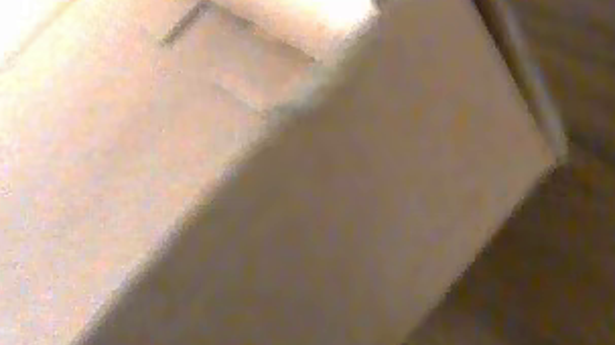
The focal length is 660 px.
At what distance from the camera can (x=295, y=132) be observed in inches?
2.94

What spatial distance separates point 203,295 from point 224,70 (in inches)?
4.61

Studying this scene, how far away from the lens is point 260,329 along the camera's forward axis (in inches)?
3.25

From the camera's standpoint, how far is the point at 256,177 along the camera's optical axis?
2.96 inches

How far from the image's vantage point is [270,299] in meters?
0.082

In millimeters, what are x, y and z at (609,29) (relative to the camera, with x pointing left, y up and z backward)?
(-50, 24, -102)

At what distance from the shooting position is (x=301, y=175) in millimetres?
77

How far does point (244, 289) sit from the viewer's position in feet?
0.262

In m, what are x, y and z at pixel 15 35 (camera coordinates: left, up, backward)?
(0.101, 0.048, -0.246)

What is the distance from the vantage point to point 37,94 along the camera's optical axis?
22.6cm

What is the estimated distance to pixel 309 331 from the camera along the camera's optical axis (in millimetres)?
86

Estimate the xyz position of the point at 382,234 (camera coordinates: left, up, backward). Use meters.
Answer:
(-0.010, -0.008, -0.085)

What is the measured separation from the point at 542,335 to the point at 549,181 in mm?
28

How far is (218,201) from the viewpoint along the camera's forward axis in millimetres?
75
